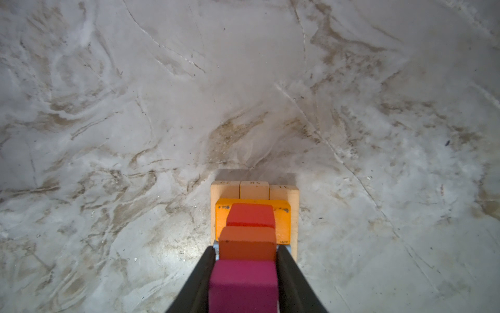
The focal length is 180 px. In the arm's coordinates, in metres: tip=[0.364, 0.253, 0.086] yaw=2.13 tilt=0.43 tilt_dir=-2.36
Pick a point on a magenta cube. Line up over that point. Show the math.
Magenta cube: at (243, 284)
Spot straight below the gripper: (244, 255)
Gap right in the image ~ 0.001 m
Gap up in the image ~ 0.000 m
Image right, in the arm's axes = (cos(yaw), sin(yaw)) = (cos(2.13), sin(2.13)) = (-0.531, 0.848)
Image up, in the arm's axes = (-sin(yaw), cos(yaw)) = (-0.848, -0.531)
Move = gap right * image right + gap up * image up = 0.001 * (-0.531, 0.848) + 0.000 * (-0.848, -0.531) = (-0.001, 0.001) m
Goal = tip + move = (0.364, 0.253) + (-0.001, 0.001) = (0.363, 0.254) m
Distance to move = sqrt((-0.001)**2 + 0.001**2) = 0.001 m
Already lined up (within 0.02 m)? 0.001 < 0.02, so yes
